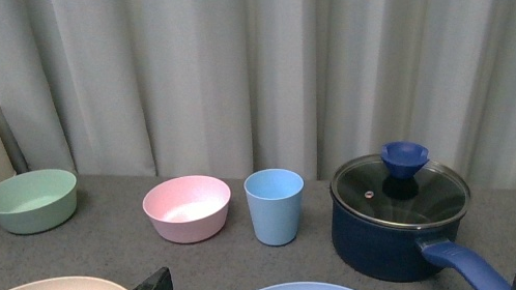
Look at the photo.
Estimate the width of the blue cup: is it above 27 mm?
(1) Yes
(2) No
1
Which is it in the photo: is the blue cup to the left or to the right of the pink bowl at (187, 208)?
(1) right
(2) left
1
which way should the dark blue pot at (393, 233) move sideways to be horizontally centered in the image? select one please.
(1) left
(2) right
1
Is the pink bowl at (187, 208) narrower than 230 mm or not?
(1) No
(2) Yes
2
